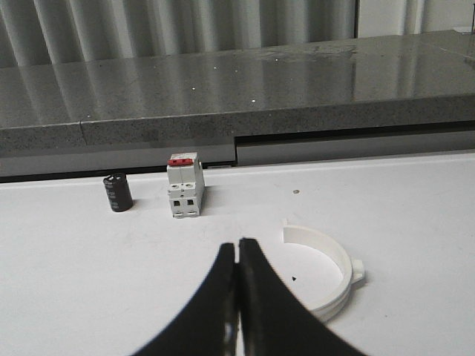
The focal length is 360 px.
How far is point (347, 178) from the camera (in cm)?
53.1
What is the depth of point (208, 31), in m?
1.04
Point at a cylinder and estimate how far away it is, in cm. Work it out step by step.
Position in the image: (116, 185)
Edge pixels: (113, 173), (123, 210)
Span in the image = sqrt((123 - 113)**2 + (210 - 173)**2) = 38 px
Real span ~ 5.3 cm
Distance from the camera = focal length * real span / span in the image = 360 * 5.3 / 38 = 50.2 cm
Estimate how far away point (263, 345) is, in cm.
6.5
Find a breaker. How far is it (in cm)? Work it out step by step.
Position in the image: (183, 168)
Edge pixels: (185, 153), (187, 216)
Span in the image = sqrt((187 - 185)**2 + (216 - 153)**2) = 63 px
Real span ~ 8.3 cm
Distance from the camera = focal length * real span / span in the image = 360 * 8.3 / 63 = 47.4 cm
